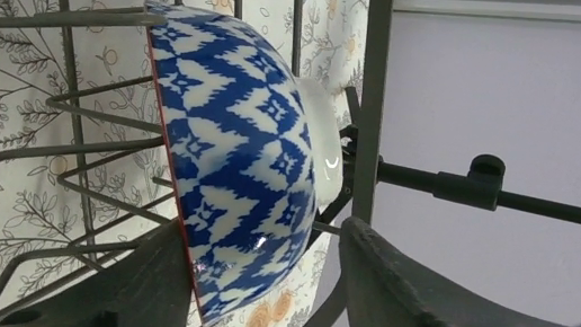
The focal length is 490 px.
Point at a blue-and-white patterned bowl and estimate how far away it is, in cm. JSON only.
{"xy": [230, 98], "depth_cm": 12.2}
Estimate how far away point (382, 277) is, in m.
0.093
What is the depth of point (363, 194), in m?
0.190
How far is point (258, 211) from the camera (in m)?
0.125
